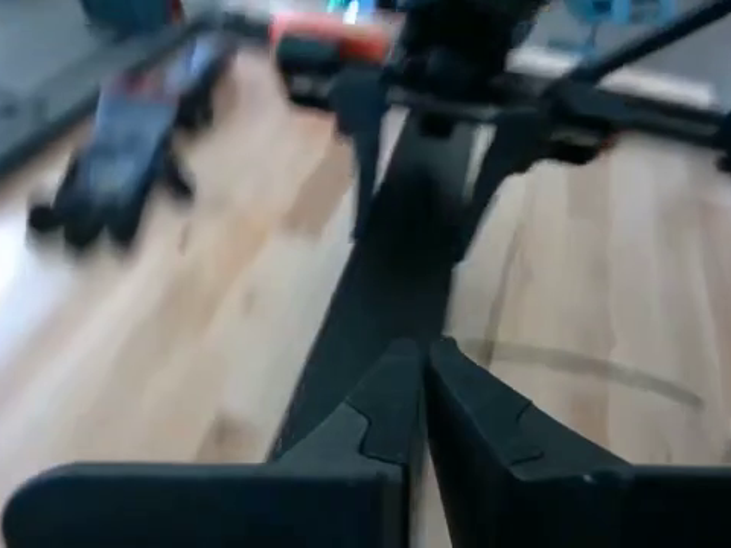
<question>How far would I have to move to get from the surface at (72, 315) to the surface at (587, 448) in a straight line? No need to be exact.</question>
<answer>around 0.42 meters</answer>
<question>What depth does the camera see the surface at (379, 405) at? No need to be exact.</question>
<answer>around 0.07 meters</answer>
<question>How far into the scene is the surface at (587, 448), counting from the camera? No need to be exact.</question>
<answer>around 0.06 meters</answer>
